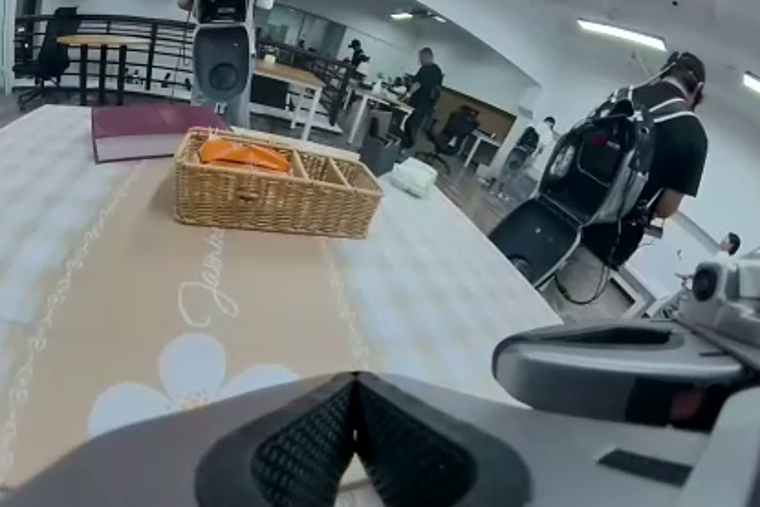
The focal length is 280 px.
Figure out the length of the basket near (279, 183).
29.6 centimetres
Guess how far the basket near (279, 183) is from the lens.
35.9 centimetres
